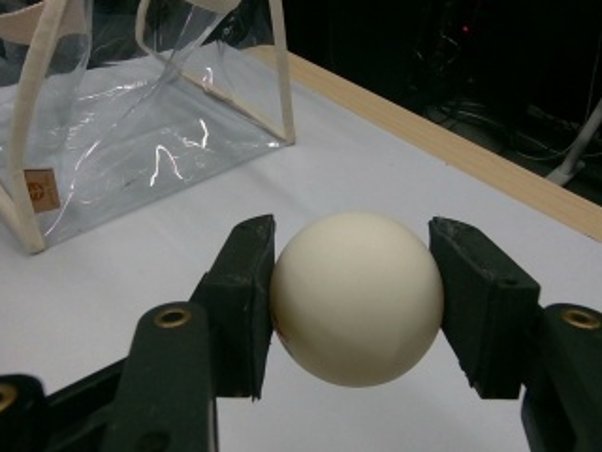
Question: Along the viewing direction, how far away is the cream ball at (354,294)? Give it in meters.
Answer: Looks like 0.080 meters.

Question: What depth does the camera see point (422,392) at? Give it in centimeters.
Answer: 23.5 centimeters, roughly.

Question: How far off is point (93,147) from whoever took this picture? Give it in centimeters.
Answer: About 39.8 centimeters.

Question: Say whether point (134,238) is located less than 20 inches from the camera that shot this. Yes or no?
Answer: Yes

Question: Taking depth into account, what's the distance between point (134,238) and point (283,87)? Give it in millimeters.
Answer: My estimate is 192 millimeters.

